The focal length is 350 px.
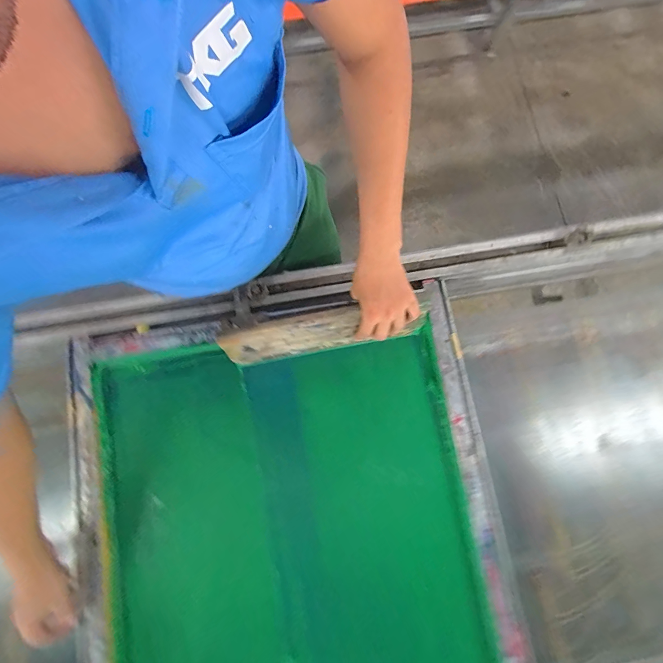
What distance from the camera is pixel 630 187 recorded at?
145.6cm

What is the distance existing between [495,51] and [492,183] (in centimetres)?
67.5

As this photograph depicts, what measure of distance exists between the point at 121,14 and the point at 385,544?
2.209ft

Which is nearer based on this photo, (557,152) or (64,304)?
(64,304)

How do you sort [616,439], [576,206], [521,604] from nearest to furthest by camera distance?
[521,604] < [616,439] < [576,206]

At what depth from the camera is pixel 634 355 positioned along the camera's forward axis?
62.8 cm

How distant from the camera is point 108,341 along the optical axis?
1.982 ft

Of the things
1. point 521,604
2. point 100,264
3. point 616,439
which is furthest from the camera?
point 616,439

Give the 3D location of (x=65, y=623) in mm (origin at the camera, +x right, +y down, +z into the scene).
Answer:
(-380, 417, 496)

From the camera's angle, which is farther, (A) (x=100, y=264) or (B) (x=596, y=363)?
(B) (x=596, y=363)

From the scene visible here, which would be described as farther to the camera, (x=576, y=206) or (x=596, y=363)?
(x=576, y=206)

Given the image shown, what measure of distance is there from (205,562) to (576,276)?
2.771 ft

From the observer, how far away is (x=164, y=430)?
23.82 inches

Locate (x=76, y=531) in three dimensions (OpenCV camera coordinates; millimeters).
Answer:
(-398, 312, 541)

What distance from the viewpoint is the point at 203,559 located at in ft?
1.883

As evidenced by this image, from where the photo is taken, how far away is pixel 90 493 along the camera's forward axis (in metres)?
0.564

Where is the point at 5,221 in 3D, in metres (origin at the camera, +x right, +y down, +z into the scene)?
(-0.172, -0.058, 0.183)

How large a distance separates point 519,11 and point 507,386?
1968 mm

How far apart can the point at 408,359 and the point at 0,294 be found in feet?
1.768

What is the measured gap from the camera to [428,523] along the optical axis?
57.6 centimetres

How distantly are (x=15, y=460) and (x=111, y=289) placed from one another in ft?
0.988

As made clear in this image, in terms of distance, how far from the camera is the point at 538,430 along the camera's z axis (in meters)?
0.603

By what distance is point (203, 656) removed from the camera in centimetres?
54.8
